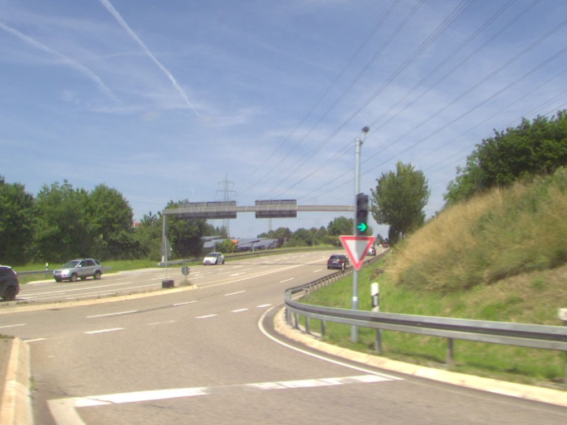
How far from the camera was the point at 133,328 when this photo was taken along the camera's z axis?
15.7 m

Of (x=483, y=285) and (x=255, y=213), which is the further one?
(x=255, y=213)

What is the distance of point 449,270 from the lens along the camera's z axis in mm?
17455

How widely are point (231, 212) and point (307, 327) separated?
51.3 meters

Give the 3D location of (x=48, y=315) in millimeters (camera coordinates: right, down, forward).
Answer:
(-8397, 3522, 19308)

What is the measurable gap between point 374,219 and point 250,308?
26.7 metres

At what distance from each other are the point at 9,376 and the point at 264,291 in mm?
26899

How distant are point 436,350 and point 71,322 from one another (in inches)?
479

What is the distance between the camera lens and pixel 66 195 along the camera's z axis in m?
59.2

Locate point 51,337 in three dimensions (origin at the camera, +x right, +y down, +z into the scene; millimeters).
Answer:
(-5654, 2908, 13092)

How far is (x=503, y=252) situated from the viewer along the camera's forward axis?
16.7 metres

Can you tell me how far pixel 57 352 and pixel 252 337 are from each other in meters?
5.25

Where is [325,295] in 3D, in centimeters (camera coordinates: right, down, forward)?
(251, 474, 3270)

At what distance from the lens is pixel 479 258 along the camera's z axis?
16.9 meters

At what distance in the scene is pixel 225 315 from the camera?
68.8 ft

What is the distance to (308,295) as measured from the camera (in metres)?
31.9

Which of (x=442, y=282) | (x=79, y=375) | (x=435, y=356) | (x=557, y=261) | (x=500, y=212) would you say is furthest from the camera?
(x=500, y=212)

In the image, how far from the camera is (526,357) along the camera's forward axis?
9.88 meters

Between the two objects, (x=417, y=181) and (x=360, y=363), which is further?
(x=417, y=181)

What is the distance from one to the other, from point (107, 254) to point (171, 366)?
5885cm

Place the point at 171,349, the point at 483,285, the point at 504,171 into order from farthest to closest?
the point at 504,171 → the point at 483,285 → the point at 171,349

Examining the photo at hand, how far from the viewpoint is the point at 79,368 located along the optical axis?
880 cm

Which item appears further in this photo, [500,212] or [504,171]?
[504,171]
